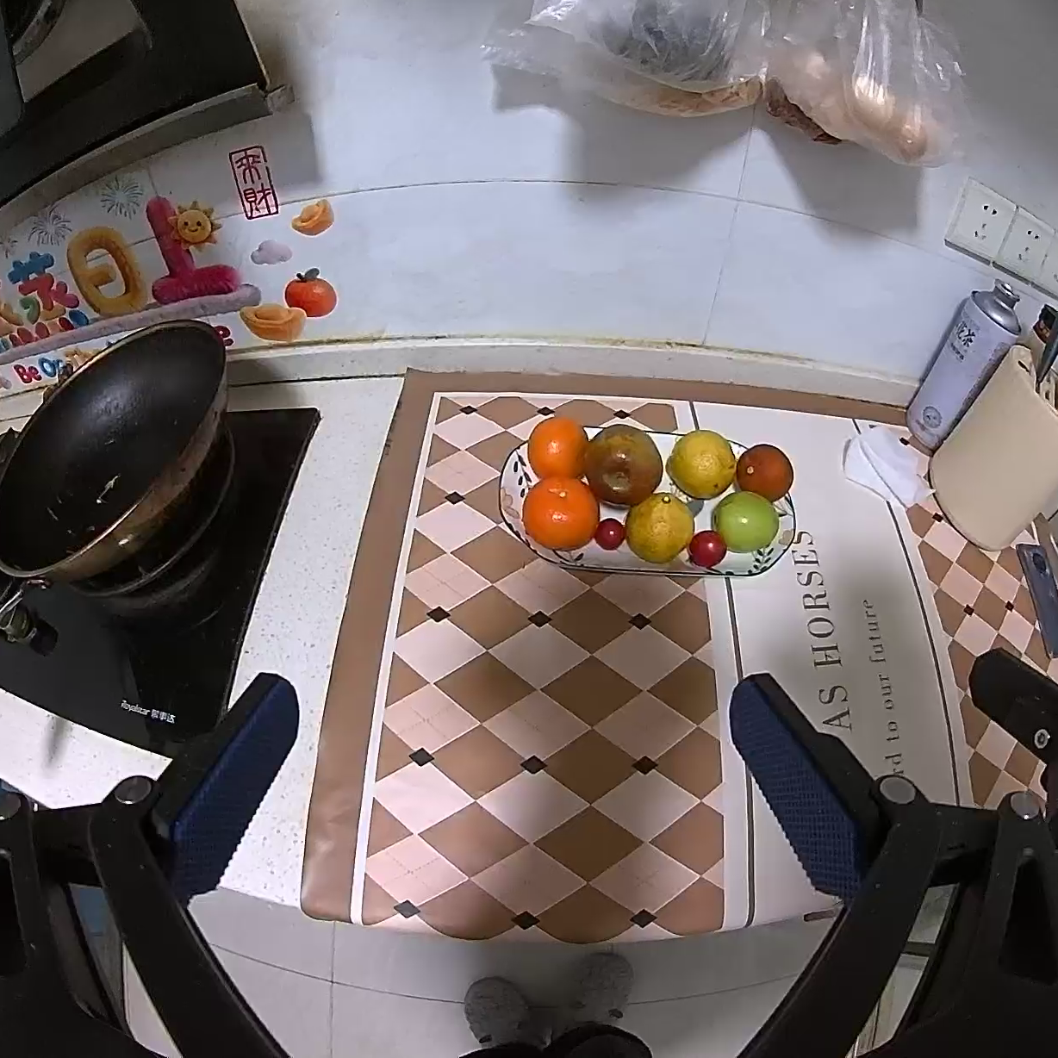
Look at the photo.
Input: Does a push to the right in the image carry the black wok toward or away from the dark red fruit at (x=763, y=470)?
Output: toward
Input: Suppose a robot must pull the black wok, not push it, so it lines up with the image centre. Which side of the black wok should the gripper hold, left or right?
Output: right
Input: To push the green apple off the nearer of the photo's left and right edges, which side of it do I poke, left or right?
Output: left
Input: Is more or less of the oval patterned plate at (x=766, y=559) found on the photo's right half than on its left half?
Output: more
